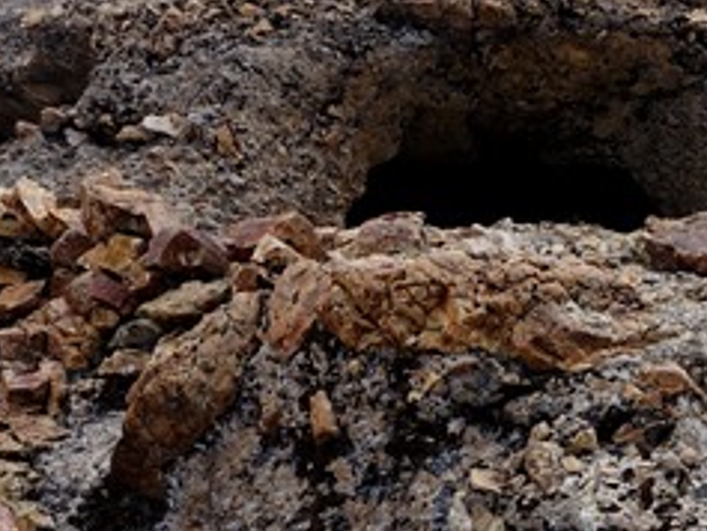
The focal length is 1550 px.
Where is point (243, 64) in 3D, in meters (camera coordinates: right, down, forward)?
(-0.80, -1.47, 11.55)

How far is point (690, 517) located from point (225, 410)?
248 cm

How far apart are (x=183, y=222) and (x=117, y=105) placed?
2651mm

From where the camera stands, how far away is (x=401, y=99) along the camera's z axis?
12237 mm

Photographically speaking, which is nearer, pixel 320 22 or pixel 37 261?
pixel 37 261

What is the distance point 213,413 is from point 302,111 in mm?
4514

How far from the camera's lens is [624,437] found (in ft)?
20.7

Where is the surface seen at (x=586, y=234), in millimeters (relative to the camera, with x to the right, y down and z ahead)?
(1225, -166, 8132)

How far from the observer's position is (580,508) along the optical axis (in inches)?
238

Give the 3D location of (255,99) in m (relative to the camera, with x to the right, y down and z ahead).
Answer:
(-0.70, -1.19, 11.37)

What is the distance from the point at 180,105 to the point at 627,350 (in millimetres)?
5473

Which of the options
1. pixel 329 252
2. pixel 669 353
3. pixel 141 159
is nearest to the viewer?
pixel 669 353

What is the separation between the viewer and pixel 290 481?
23.2ft

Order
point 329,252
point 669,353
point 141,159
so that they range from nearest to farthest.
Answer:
point 669,353
point 329,252
point 141,159

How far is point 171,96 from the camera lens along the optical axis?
11471 millimetres

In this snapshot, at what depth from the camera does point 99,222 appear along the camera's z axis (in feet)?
30.0

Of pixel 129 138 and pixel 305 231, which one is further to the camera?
pixel 129 138

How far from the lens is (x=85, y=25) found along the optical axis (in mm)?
12417

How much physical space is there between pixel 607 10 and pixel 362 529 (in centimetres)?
635

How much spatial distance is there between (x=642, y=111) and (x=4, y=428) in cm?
626

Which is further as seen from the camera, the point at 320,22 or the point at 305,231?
the point at 320,22

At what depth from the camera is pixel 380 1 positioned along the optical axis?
12.1 meters

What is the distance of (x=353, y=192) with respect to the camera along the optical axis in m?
11.9
